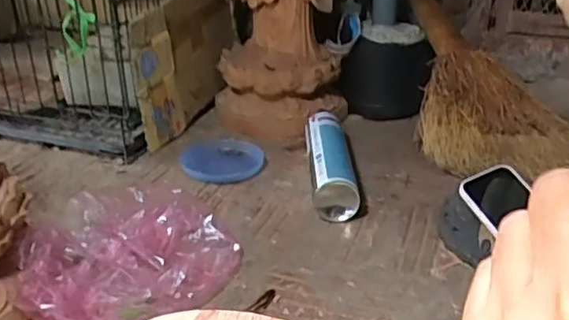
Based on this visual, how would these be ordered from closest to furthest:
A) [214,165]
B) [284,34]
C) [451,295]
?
[451,295], [214,165], [284,34]

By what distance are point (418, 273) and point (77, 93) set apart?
59.5 centimetres

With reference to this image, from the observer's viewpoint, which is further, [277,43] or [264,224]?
[277,43]

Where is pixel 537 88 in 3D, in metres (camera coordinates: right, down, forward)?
(0.513, -0.145, 1.199)

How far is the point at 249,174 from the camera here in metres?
0.92

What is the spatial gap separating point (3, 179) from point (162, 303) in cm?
21.9

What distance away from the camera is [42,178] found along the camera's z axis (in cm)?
90.0

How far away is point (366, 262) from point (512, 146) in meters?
0.34

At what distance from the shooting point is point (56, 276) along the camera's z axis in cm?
61.8

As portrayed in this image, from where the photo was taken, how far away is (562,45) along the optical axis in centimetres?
112.9

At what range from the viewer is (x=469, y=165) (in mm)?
902

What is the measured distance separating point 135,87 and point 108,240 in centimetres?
31.0

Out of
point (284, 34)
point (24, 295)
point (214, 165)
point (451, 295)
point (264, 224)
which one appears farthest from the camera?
point (284, 34)

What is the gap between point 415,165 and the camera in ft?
3.14

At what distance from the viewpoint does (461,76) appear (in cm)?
97.8

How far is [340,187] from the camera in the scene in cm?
76.8

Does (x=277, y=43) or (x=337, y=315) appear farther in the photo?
(x=277, y=43)

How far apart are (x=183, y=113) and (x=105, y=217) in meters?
0.35

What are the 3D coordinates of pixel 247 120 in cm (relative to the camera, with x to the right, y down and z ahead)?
(-6.5, -7.0, 104.4)

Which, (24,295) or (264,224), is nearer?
(24,295)

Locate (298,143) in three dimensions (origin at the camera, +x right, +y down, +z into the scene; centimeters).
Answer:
(2.4, -2.8, 102.1)

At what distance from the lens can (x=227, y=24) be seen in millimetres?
1093

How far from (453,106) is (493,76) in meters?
0.13
